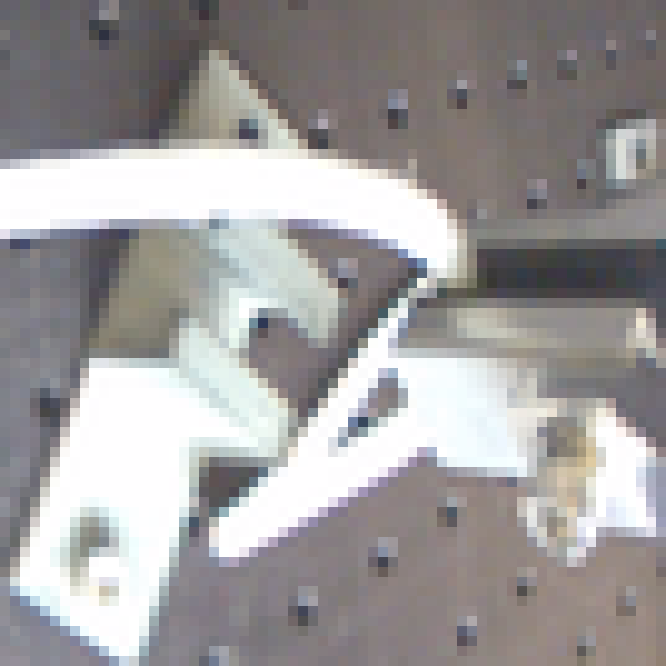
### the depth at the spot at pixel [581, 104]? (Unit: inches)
11.8 in.

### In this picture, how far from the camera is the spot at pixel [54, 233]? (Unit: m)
0.184 m.

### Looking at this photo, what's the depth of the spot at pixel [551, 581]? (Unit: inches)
11.2 in.

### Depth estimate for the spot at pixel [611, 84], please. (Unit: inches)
12.2 in.

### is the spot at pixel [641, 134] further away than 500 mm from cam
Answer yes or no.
No.

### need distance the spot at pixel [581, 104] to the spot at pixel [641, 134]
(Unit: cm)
2.8 cm.

